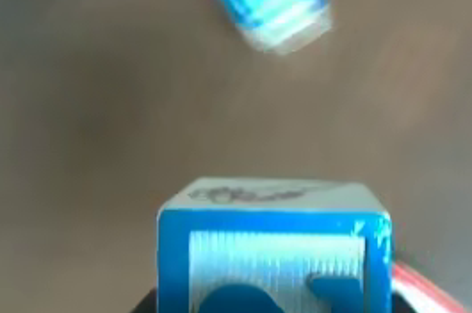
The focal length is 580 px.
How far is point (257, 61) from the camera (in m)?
0.265
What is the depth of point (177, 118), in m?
0.266
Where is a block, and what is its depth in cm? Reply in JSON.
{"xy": [273, 246], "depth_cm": 7.2}
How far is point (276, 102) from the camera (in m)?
0.261
